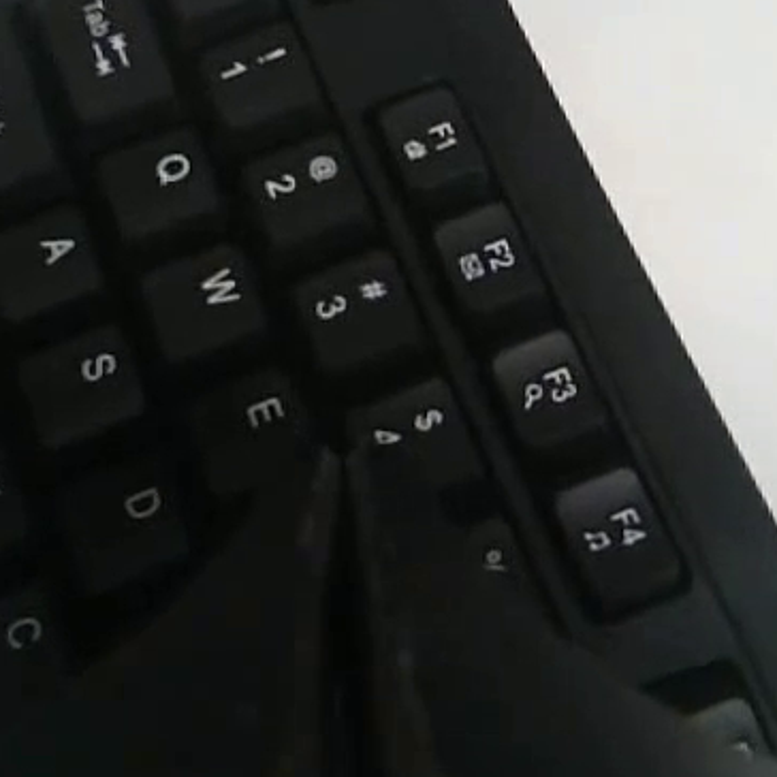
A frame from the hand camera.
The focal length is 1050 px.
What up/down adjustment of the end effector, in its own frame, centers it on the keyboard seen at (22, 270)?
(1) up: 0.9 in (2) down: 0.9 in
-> (1) up: 0.9 in
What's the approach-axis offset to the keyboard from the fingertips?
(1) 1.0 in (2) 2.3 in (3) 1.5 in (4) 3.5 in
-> (3) 1.5 in
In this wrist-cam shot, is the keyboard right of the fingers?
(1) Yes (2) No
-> (2) No
